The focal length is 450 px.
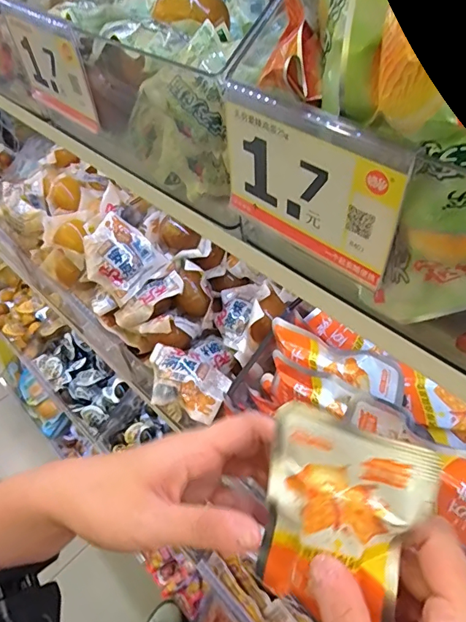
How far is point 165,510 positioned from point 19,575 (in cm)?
10.1

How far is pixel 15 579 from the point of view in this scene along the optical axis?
0.797 ft

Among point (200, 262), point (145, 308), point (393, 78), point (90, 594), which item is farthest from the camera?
point (90, 594)

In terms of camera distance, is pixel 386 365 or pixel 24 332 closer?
pixel 386 365

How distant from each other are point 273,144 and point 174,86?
0.075 m

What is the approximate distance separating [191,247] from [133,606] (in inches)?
40.42

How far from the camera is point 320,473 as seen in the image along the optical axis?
202mm

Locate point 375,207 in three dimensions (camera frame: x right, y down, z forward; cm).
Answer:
(5.4, -3.9, 17.2)

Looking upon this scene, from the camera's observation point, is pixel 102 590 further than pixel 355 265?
Yes

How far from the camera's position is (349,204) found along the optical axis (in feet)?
0.590

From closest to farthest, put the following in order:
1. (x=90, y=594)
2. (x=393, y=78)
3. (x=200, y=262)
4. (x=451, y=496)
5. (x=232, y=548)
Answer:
(x=393, y=78), (x=232, y=548), (x=451, y=496), (x=200, y=262), (x=90, y=594)

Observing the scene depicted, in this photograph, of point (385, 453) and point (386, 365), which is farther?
point (386, 365)

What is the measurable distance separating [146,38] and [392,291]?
18.3 centimetres

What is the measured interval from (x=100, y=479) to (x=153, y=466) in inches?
1.14

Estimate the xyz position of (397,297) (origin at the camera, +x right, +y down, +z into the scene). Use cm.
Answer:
(7.2, -0.6, 19.9)

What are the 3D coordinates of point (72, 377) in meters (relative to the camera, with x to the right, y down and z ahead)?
(-0.258, 0.107, 0.730)

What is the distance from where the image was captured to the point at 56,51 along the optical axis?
28.5 cm

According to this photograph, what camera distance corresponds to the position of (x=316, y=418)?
0.649ft

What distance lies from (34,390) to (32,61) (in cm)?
78.1

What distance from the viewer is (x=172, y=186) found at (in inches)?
11.46

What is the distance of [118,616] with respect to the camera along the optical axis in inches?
42.41

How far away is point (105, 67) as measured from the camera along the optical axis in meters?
0.302

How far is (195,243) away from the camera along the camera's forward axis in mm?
436
